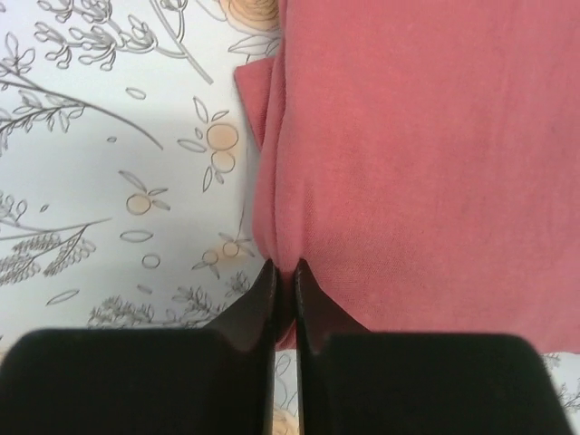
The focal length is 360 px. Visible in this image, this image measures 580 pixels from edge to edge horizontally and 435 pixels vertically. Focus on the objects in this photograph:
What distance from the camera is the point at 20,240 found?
4.93 inches

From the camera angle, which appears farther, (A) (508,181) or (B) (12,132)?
(A) (508,181)

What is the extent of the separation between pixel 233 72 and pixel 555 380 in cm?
26.4

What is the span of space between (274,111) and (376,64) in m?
0.05

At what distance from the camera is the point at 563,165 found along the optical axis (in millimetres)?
196

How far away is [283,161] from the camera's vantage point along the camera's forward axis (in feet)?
0.46

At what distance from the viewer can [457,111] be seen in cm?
17.6

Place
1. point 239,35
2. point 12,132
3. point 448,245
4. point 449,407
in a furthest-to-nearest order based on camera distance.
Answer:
point 448,245 > point 239,35 > point 12,132 > point 449,407

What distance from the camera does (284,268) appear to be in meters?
0.14

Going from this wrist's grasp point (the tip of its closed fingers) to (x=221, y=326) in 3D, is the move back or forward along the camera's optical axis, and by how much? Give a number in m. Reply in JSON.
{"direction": "back", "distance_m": 0.069}

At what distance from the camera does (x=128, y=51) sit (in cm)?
13.2

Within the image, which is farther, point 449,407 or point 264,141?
point 264,141

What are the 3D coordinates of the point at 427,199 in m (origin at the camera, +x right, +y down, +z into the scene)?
(0.067, -0.011, 0.174)

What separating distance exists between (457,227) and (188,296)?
13.5 cm

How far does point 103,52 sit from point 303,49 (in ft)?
0.25

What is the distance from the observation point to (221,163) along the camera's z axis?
14.6cm

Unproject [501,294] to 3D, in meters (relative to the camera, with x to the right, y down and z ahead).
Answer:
(0.116, 0.040, 0.193)

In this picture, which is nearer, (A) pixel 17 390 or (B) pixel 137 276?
(A) pixel 17 390

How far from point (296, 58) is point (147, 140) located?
0.07 meters

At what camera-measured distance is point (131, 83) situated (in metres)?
0.13

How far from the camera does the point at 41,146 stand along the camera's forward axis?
0.12m

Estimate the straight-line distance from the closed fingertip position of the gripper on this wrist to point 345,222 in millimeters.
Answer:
33

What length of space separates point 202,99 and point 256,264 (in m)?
0.07

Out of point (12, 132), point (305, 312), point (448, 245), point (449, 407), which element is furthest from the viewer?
point (448, 245)

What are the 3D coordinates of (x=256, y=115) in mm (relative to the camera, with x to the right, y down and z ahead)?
(-14, -43, 145)

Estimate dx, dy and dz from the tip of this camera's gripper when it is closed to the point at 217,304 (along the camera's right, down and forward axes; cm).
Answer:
(-2.9, 1.6, 0.1)

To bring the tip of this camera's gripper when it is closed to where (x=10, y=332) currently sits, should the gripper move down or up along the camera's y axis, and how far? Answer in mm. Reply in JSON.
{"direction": "down", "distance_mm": 21}
